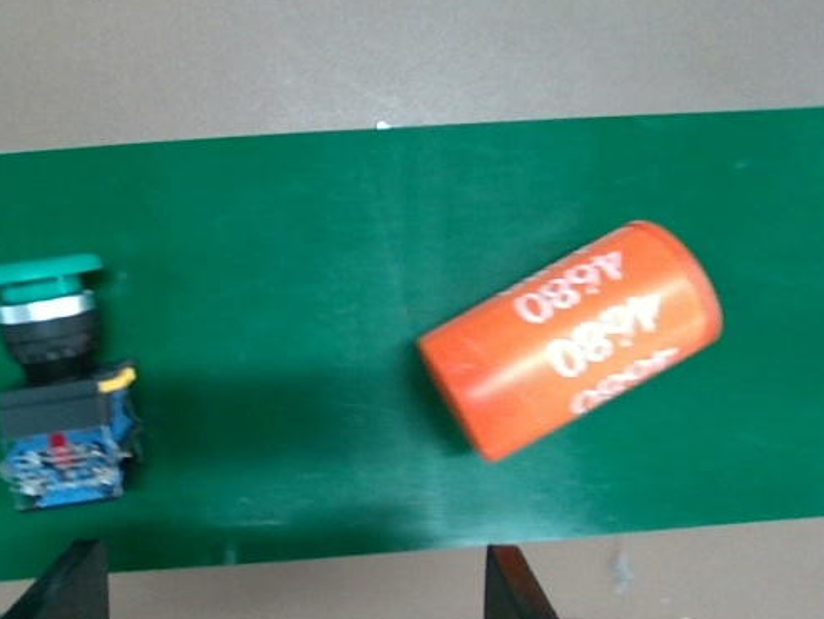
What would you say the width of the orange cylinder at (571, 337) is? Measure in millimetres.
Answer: 46 millimetres
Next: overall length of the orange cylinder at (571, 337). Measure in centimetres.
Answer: 9.1 centimetres
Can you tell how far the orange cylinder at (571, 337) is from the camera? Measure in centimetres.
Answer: 19.7 centimetres
